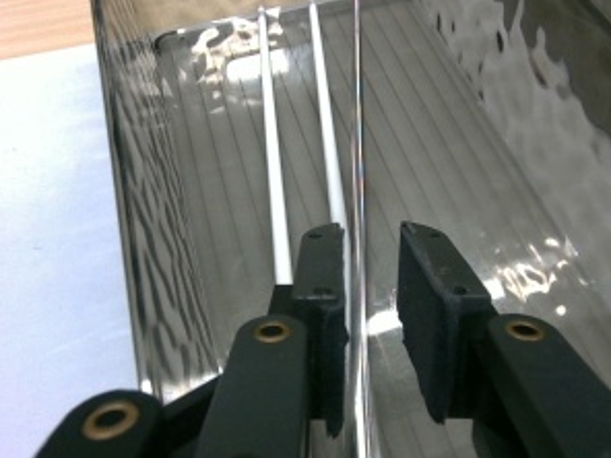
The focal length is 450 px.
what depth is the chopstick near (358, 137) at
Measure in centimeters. 21
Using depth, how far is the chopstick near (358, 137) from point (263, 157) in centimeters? 5
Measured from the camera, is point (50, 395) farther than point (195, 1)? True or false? false
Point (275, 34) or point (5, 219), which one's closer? point (5, 219)
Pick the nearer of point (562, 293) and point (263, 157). point (562, 293)
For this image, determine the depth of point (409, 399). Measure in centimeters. 16
